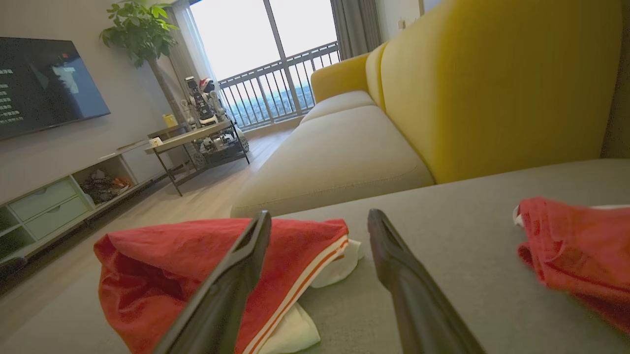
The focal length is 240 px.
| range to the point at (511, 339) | 17 centimetres |
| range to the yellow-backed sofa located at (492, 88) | 44 centimetres |
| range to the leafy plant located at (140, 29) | 263 centimetres |
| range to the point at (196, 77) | 369 centimetres |
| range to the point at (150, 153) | 203 centimetres |
